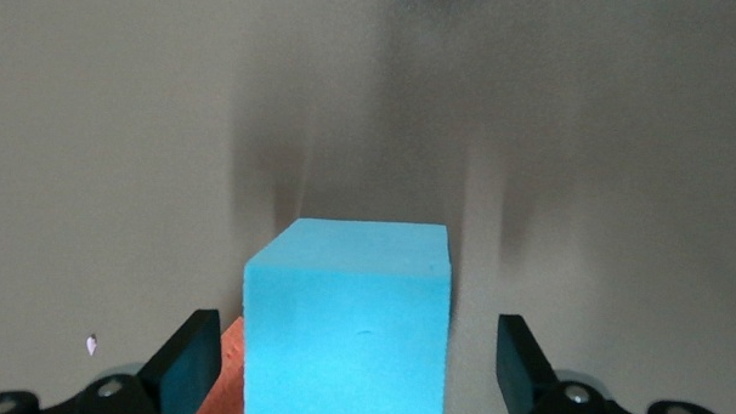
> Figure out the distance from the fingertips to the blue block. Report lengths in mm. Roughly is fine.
35 millimeters
